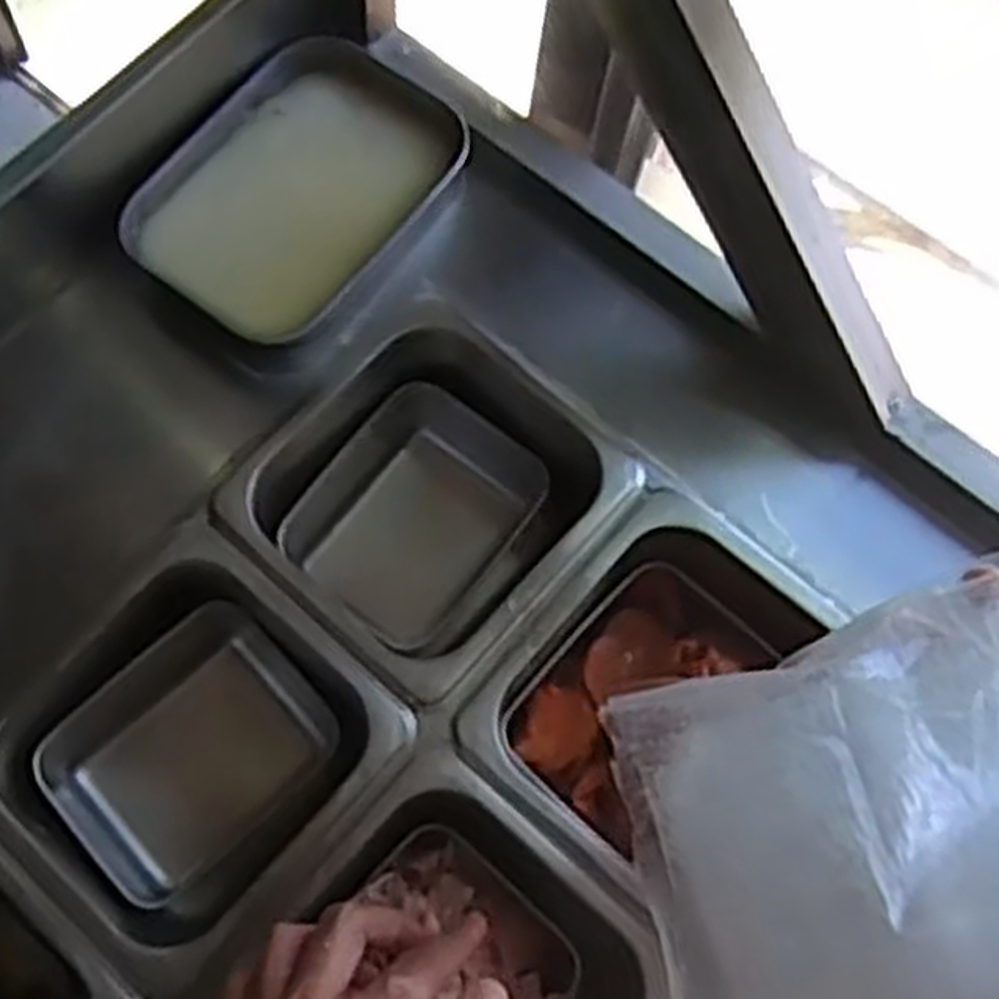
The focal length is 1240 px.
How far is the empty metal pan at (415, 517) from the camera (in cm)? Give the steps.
Endpoints: (543, 382), (321, 623)
Actual size: about 18.2 cm
Size in the image = sqrt((543 - 321)^2 + (623 - 382)^2) = 328 px
Distance from the camera = focal length * actual size / size in the image = 1240 * 18.2 / 328 = 68.8 cm
